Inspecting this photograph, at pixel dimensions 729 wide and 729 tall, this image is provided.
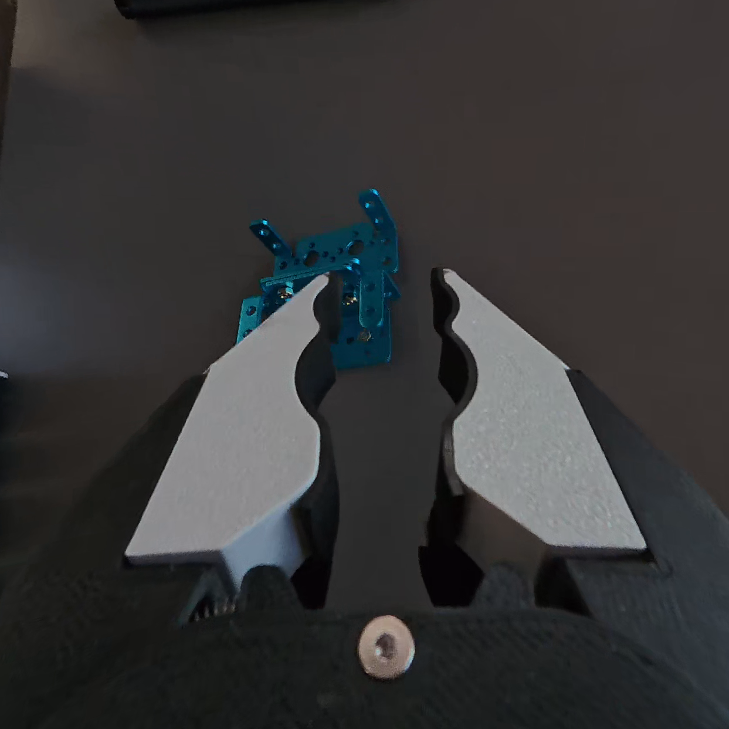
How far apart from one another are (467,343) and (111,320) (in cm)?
20.2

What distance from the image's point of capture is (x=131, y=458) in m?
0.082

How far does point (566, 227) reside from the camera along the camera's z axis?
0.183m

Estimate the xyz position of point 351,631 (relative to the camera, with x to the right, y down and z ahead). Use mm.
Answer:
(-1, 28, 55)

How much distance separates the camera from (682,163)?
0.172 m

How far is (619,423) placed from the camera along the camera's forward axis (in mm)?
81

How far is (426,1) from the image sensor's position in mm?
206

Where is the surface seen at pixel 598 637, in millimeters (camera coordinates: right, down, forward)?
(26, 29, 53)

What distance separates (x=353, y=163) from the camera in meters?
0.211

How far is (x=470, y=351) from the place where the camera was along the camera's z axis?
99mm

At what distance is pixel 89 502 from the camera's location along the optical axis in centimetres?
7.6

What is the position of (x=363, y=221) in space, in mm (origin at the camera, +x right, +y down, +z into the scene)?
(1, -66, 207)

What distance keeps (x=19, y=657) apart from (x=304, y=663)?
3.3 centimetres

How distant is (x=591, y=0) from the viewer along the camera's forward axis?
7.28 inches
